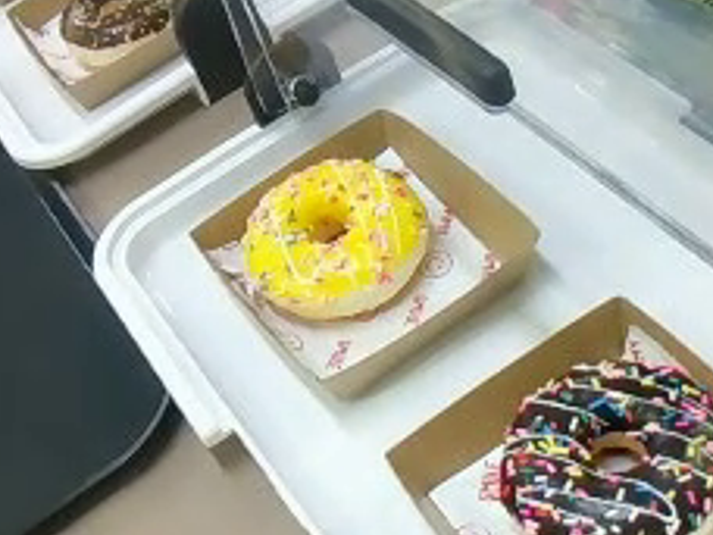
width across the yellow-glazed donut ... 9 centimetres
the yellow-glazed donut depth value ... 57 centimetres
